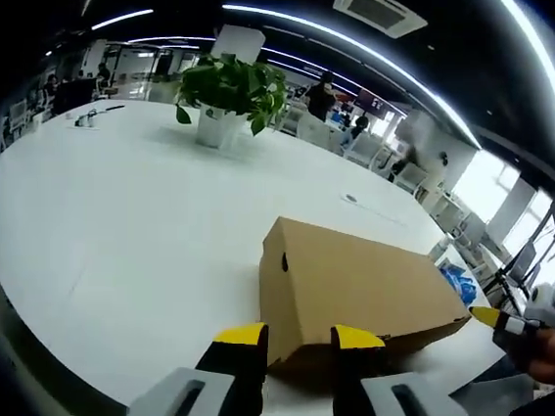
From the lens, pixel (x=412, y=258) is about 23.5cm away.
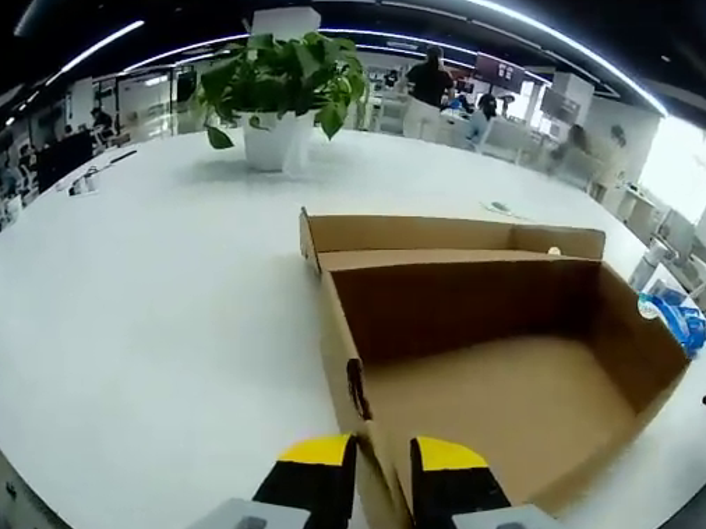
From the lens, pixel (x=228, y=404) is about 18.0cm away.
